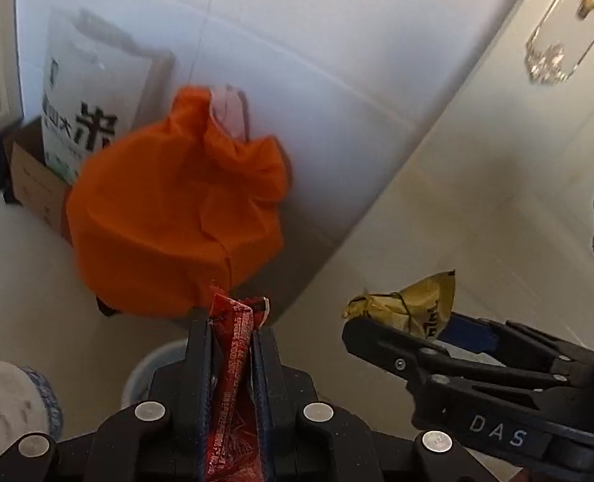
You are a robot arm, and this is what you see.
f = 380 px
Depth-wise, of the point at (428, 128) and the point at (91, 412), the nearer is the point at (428, 128).
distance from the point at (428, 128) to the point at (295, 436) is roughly 54.0 cm
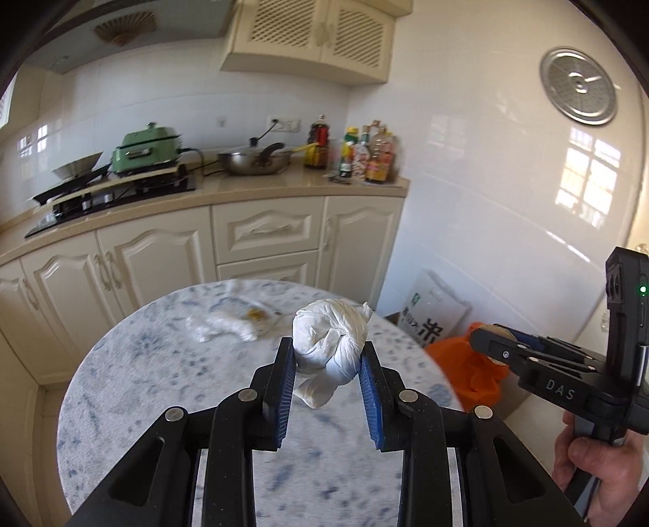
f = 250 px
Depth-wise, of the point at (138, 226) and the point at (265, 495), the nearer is the point at (265, 495).
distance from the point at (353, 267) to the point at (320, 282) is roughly 17.2 cm
